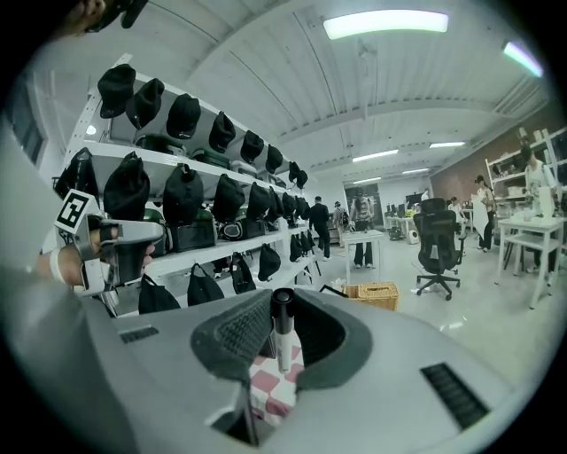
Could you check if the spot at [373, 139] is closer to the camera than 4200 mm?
Yes
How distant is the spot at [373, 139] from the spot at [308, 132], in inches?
Roughly 72.0 in in a straight line.
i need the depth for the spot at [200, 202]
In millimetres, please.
Approximately 474 mm.
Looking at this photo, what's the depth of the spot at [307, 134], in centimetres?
218.8 cm from the camera.
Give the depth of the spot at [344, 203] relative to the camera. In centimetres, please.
411.1 cm or so.
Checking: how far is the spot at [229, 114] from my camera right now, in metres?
The spot at [229, 114] sits about 1.630 m away.
